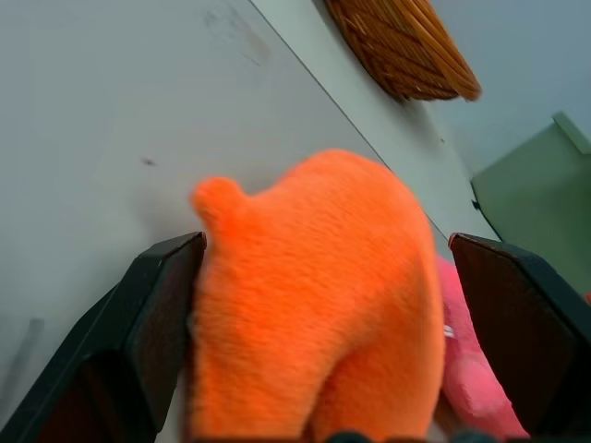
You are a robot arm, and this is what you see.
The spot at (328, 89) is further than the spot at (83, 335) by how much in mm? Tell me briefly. Roughly 193 mm.
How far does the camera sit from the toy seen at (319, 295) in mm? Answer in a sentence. I'd estimate 84 mm.
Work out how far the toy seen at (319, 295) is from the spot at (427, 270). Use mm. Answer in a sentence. I'd say 36 mm.
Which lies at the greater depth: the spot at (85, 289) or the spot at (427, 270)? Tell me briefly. Farther: the spot at (427, 270)
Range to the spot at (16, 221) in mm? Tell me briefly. Depth: 77 mm.
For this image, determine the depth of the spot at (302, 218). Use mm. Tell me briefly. Around 91 mm.
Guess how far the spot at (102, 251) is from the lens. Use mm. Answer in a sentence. It's 87 mm away.
